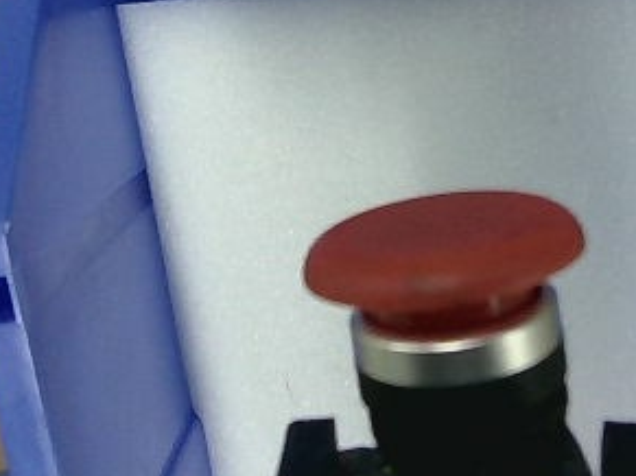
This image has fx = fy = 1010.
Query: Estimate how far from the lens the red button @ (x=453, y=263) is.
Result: Somewhere near 5.9 in.
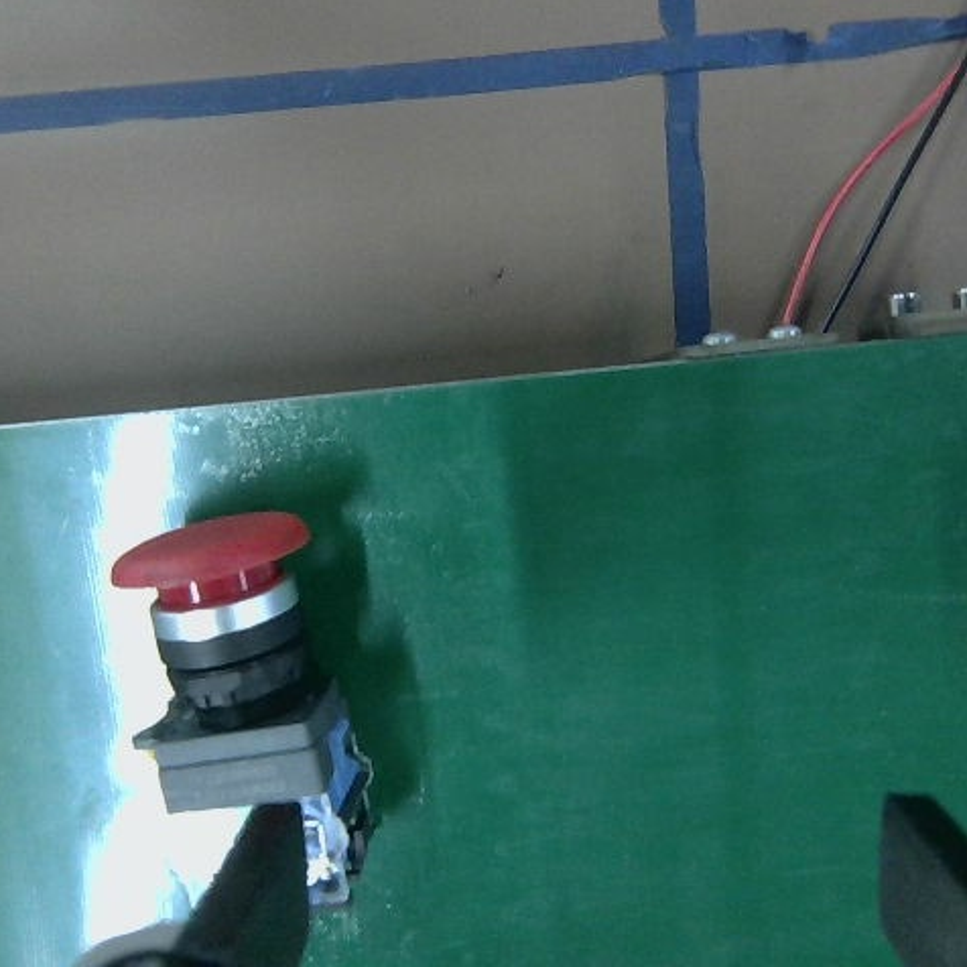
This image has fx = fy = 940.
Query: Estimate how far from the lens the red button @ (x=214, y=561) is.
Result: Somewhere near 7.4 in.
